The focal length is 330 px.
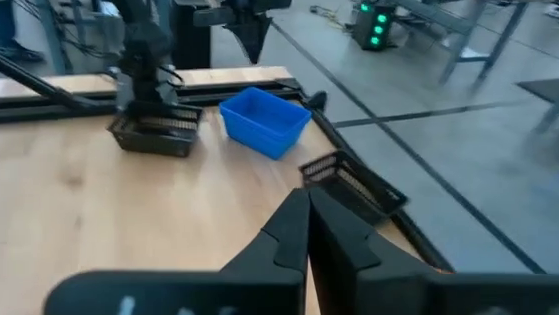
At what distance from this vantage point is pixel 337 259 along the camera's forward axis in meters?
0.07

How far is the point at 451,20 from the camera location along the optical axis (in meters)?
3.27

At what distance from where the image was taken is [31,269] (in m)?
0.40

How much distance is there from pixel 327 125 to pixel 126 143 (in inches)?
16.60

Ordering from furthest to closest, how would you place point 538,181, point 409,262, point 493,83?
point 493,83, point 538,181, point 409,262

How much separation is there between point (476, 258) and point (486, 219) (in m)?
0.34

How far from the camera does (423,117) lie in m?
2.67

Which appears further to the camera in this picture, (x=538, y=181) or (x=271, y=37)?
(x=271, y=37)

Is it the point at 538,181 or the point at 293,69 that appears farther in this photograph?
the point at 293,69

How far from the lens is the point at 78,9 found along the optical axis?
2610mm

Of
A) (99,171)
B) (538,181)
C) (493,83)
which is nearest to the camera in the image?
(99,171)

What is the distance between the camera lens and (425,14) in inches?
135.35

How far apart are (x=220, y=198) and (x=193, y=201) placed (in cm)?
4.5

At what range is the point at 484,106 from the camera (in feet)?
9.89

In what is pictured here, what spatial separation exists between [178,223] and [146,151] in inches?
6.97

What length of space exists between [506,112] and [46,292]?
3.58 meters

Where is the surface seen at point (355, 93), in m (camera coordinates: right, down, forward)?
(0.664, -0.562, 2.827)

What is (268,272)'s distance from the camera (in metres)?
0.06

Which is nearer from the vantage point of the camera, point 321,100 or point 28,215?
point 28,215

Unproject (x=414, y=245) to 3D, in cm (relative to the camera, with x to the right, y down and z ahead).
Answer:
(21.3, 13.9, 51.8)

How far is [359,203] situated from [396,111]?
2.31 m

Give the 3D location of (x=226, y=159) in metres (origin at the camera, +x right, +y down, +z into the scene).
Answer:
(-0.102, 0.003, 0.621)

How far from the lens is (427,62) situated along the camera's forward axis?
12.061 ft
